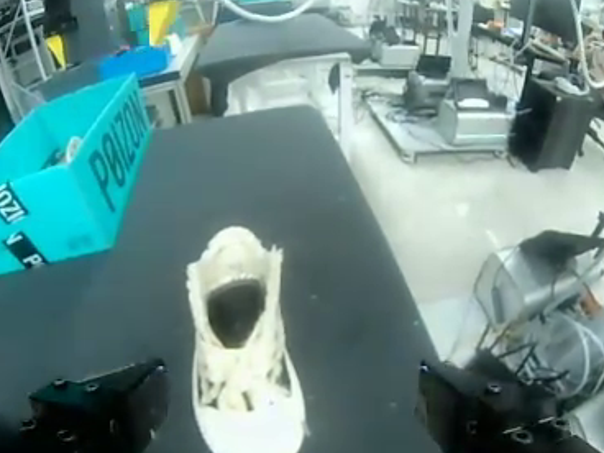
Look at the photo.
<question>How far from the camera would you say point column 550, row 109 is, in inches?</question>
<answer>In camera coordinates, point column 550, row 109 has a depth of 60.9in.</answer>
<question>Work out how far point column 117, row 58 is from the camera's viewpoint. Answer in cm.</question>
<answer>Point column 117, row 58 sits 123.2cm from the camera.</answer>
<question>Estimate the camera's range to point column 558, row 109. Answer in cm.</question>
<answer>The estimated depth of point column 558, row 109 from the camera is 151.2cm.</answer>
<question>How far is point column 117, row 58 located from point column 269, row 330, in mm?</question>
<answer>The straight-line distance between point column 117, row 58 and point column 269, row 330 is 1488mm.</answer>
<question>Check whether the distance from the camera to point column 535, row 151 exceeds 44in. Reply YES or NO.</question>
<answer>YES</answer>
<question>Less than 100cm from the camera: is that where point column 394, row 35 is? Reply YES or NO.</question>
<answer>NO</answer>
